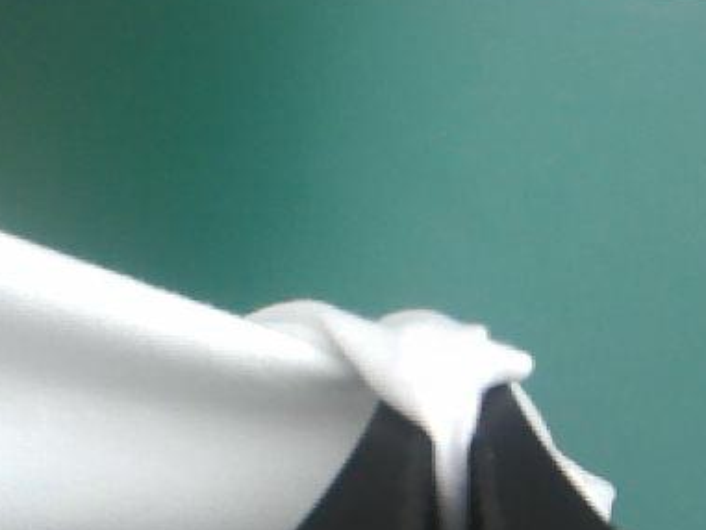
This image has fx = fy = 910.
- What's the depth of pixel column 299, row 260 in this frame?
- Around 21.5 inches.
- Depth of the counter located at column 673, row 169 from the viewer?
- It's roughly 22.0 inches from the lens.
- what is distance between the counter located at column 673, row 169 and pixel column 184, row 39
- Somewhere around 13.1 inches.
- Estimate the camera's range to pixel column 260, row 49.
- It's about 24.2 inches away.
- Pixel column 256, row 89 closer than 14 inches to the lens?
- no
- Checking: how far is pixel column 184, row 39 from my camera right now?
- 24.5 inches or so.
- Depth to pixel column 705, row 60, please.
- That's 23.3 inches.
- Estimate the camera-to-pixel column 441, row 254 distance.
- Around 21.3 inches.
